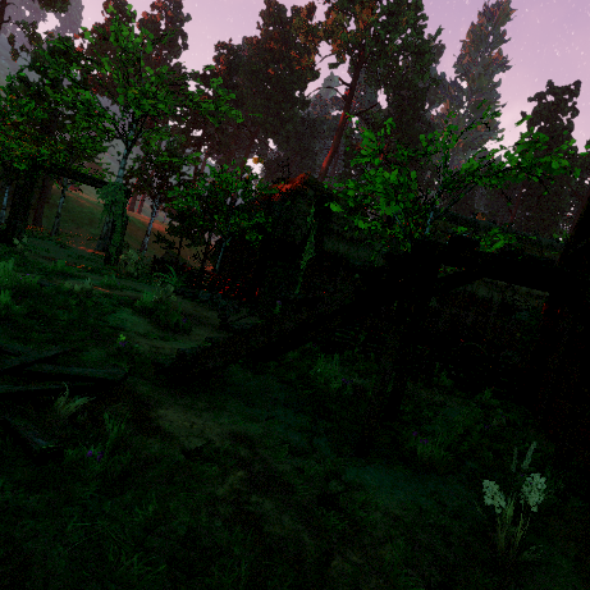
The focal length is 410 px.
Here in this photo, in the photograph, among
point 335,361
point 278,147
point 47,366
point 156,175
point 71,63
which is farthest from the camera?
point 278,147

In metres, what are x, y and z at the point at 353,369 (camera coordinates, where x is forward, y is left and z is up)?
(8.43, -1.26, -1.56)

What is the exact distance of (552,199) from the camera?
53.1 m

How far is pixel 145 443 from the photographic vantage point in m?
3.22

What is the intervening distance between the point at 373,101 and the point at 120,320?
77024 millimetres

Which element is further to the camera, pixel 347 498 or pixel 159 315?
pixel 159 315

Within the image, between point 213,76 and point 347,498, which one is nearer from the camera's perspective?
point 347,498

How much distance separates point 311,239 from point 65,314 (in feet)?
17.0

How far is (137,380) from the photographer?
4578mm

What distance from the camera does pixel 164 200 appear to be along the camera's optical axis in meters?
41.7

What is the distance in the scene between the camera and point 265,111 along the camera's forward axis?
2425 inches

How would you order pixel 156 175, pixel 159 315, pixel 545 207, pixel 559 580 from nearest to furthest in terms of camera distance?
pixel 559 580, pixel 159 315, pixel 156 175, pixel 545 207

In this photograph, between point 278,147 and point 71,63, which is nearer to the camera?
point 71,63

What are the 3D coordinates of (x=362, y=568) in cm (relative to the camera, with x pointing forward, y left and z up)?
(243, -42, -169)

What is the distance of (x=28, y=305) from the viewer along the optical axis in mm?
6256

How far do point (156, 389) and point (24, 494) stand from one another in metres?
1.95

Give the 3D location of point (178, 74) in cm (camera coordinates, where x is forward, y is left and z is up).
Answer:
(5839, 1549, 2976)

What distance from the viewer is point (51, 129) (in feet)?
110

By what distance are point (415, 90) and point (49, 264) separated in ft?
179

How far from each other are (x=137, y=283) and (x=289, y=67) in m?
56.0

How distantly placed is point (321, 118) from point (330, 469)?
72235mm

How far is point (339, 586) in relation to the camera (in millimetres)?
2285

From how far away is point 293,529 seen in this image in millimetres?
2638
